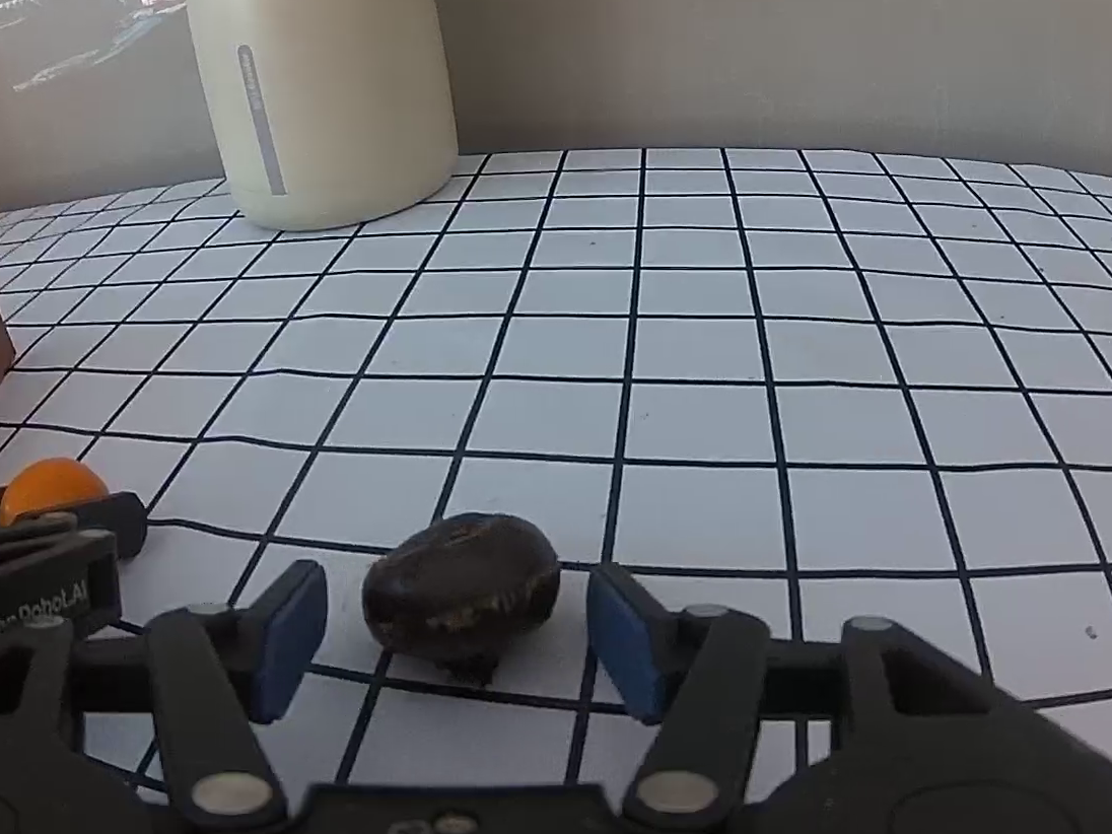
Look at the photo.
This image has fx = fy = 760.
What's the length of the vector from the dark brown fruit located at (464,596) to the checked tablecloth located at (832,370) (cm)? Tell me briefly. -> Approximately 16.0 cm.
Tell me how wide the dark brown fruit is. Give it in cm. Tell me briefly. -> 3.5 cm wide.
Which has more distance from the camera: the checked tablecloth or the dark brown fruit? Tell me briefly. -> The checked tablecloth, by depth.
